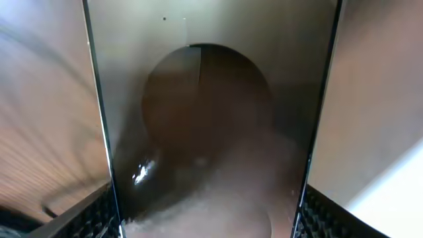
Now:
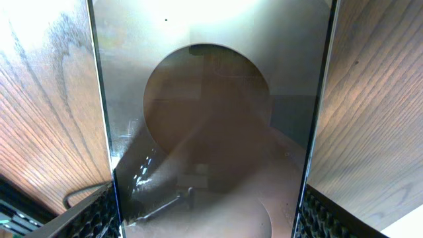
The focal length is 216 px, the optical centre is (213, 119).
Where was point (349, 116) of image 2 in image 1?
hidden
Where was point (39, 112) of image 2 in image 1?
out of view
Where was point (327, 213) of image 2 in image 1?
on the gripper
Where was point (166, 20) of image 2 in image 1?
moved
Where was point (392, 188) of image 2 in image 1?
[366, 145]
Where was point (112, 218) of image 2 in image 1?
on the gripper
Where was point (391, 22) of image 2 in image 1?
out of view
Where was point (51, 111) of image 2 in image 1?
out of view
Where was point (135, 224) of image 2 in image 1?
moved
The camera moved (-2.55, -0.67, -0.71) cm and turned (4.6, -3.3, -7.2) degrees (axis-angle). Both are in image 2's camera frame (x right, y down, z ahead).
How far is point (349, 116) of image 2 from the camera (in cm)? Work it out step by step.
Match in image 1: hidden, so can't triangulate
Depth by eye: about 24.9 cm
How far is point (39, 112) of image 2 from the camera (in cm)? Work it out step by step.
Match in image 1: out of view, so can't triangulate
Depth by eye: about 20.5 cm
